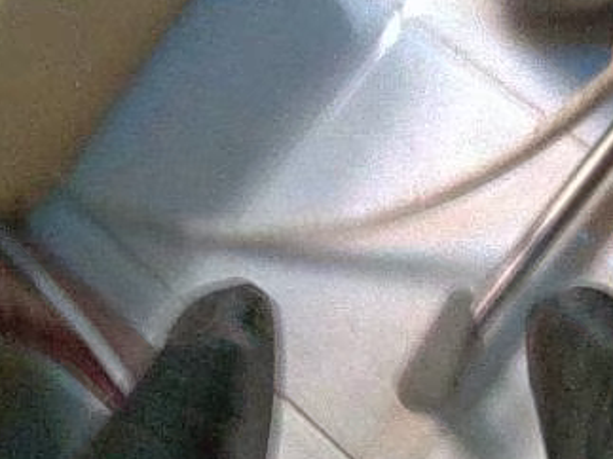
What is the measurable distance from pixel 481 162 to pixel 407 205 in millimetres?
53

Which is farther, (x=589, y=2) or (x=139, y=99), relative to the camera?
(x=139, y=99)

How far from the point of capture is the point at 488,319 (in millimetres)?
439

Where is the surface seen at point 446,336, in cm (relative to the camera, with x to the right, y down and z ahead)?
(7.5, 5.7, 40.4)

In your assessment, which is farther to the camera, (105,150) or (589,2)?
(105,150)

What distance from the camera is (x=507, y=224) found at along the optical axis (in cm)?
45.9

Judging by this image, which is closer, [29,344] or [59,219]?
[29,344]

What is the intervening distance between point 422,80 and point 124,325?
0.818 ft

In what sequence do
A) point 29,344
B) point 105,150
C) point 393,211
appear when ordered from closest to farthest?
point 29,344
point 393,211
point 105,150

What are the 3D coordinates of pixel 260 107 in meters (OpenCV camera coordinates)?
(-0.030, -0.081, 0.513)

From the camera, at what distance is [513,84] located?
1.559 feet

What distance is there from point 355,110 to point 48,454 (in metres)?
0.276

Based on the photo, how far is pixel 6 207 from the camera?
486mm

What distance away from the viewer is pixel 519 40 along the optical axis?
47.8cm

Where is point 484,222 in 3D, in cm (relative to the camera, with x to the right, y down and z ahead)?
(10.9, -0.4, 46.4)

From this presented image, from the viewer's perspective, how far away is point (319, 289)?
0.483 meters

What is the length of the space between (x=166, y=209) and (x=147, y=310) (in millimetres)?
68

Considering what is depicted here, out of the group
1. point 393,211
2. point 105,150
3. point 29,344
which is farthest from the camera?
point 105,150

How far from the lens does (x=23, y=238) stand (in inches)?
20.35

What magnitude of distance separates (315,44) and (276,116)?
5.4 cm

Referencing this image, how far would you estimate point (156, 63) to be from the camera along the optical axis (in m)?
0.534

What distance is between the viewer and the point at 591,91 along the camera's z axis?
33.9 centimetres

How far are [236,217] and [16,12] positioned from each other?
0.598 feet
